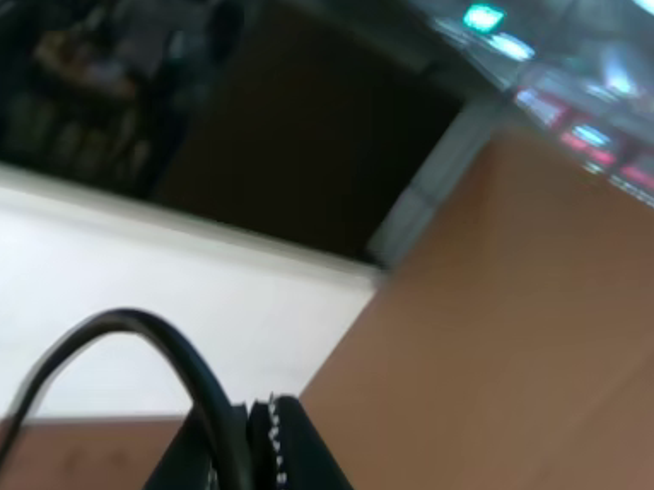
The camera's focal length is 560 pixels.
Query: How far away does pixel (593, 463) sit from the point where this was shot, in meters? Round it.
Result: 0.89
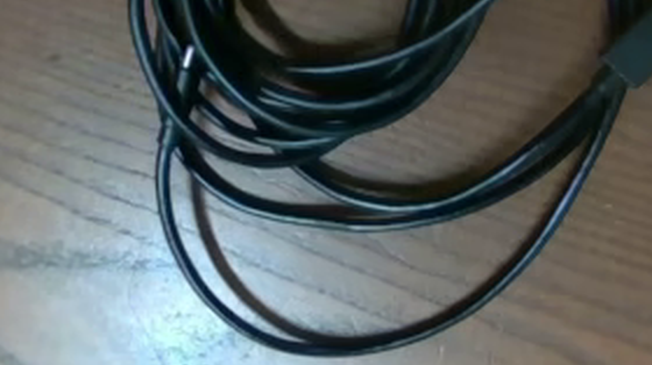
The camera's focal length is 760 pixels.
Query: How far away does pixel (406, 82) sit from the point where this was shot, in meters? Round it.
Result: 0.22
